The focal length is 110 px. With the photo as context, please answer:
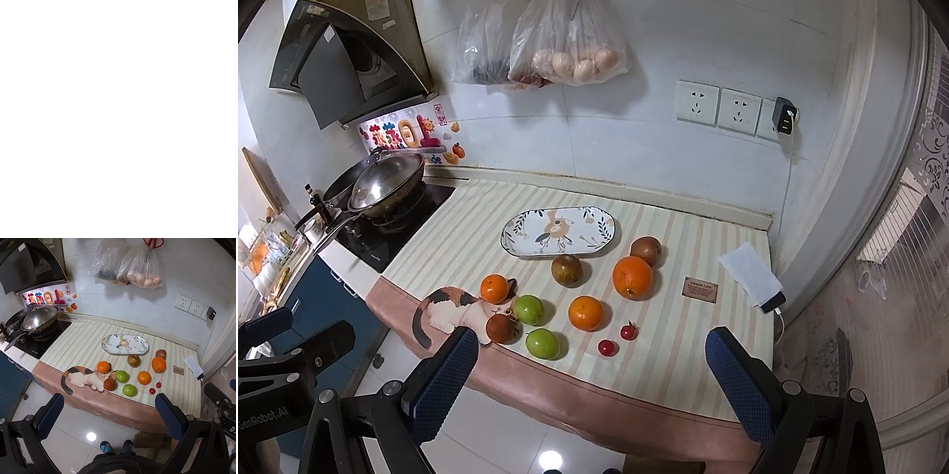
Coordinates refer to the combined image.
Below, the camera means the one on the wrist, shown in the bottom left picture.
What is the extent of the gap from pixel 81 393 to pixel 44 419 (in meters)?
0.437

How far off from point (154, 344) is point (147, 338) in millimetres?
66

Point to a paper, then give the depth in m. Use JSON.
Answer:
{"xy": [194, 368], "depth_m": 0.576}

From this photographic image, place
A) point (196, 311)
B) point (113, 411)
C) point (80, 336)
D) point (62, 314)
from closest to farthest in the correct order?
1. point (113, 411)
2. point (196, 311)
3. point (80, 336)
4. point (62, 314)

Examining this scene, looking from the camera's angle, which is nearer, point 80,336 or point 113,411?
point 113,411

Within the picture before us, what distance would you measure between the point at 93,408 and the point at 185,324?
2.382 feet

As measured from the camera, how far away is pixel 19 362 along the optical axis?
54.7 centimetres

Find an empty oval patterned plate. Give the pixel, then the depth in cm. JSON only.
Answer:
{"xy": [124, 346], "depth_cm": 66.0}

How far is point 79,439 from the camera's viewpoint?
0.874 m

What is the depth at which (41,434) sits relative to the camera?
0.054 metres

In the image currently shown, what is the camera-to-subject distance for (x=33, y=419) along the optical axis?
5.8 cm

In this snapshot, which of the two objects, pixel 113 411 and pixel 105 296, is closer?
pixel 113 411

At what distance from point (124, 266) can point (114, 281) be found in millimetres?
114

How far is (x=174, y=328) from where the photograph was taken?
661 millimetres

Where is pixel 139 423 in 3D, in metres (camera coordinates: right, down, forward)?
(0.105, 0.303, 0.432)

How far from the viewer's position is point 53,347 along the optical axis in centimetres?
64.1

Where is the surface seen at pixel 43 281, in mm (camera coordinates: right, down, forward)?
(-519, -555, 534)

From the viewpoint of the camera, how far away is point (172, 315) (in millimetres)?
598

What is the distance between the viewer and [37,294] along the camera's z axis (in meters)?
0.740
